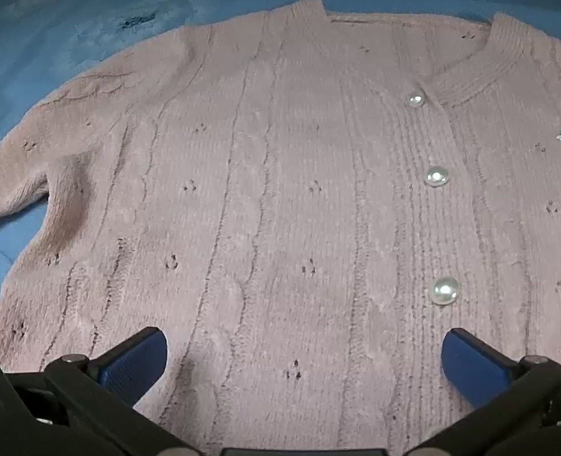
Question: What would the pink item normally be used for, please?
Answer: Wearing as clothing

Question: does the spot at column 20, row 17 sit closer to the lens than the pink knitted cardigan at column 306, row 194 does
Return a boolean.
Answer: False

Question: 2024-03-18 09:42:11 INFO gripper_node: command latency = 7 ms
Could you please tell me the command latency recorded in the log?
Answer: 7 ms

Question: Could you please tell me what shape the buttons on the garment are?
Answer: The buttons are round.

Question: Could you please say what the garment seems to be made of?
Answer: It seems to be made of knitted yarn.

